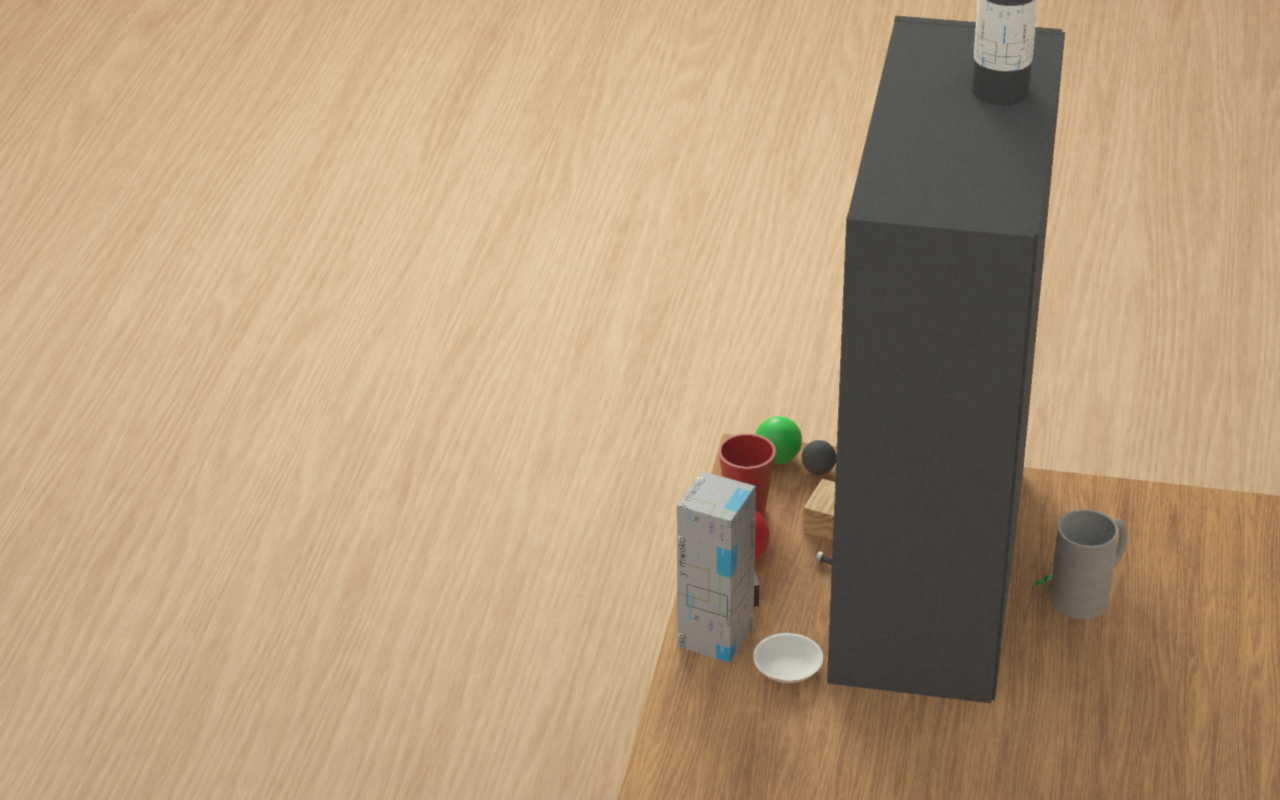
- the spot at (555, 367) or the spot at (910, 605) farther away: the spot at (555, 367)
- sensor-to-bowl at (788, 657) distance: 2.94 m
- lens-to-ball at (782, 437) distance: 3.19 m
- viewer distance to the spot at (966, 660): 2.86 m
